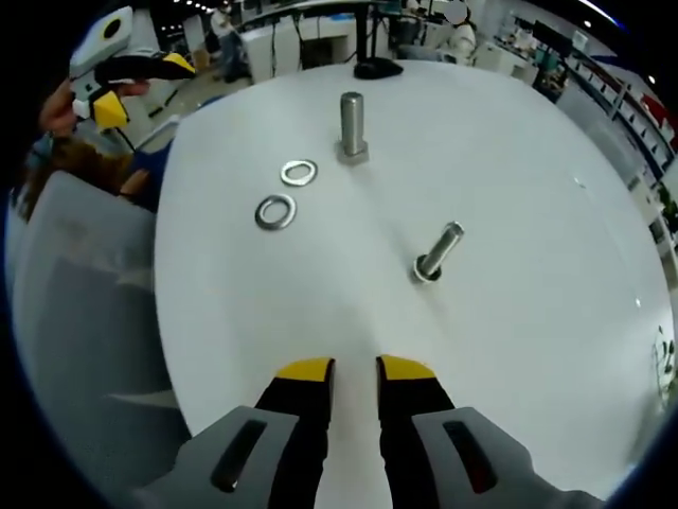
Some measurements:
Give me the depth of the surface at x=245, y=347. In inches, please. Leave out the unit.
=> 5.2
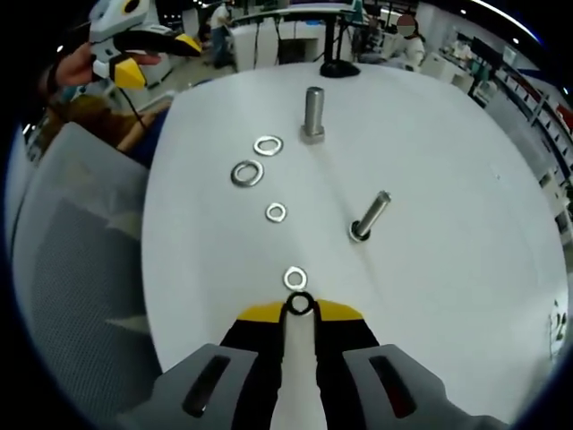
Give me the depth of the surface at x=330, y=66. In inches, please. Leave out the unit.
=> 12.1
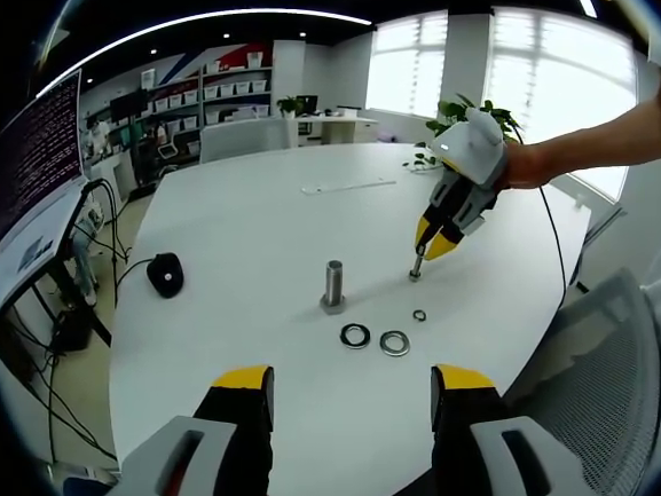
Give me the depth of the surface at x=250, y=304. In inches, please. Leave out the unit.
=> 12.1
